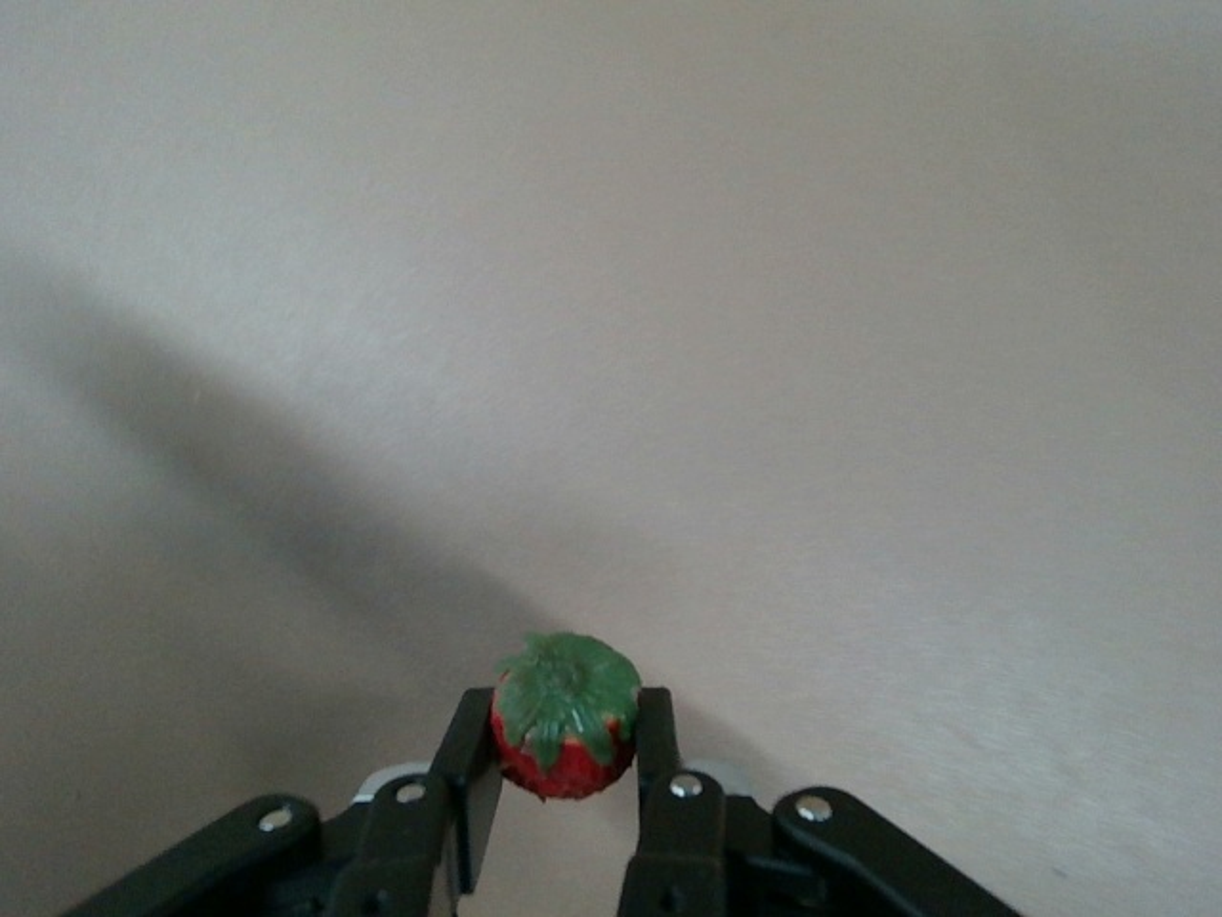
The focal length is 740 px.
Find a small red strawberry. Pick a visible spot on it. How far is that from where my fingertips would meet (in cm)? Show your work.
Where the fingertips would meet: pixel (567, 730), depth ~ 16.4 cm
Small red strawberry: pixel (566, 692), depth ~ 14.8 cm
Ahead = object depth - fingertip depth = 14.8 - 16.4 = -1.6 cm
Right of the fingertips ~ 0.1 cm
Down from the fingertips ~ -1.4 cm
Total distance = sqrt(ahead**2 + right**2 + down**2) = sqrt((-1.6)**2 + 0.1**2 + (-1.4)**2) = 2.1 cm
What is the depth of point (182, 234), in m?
0.256
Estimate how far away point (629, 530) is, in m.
0.220
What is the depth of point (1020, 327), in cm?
22.2
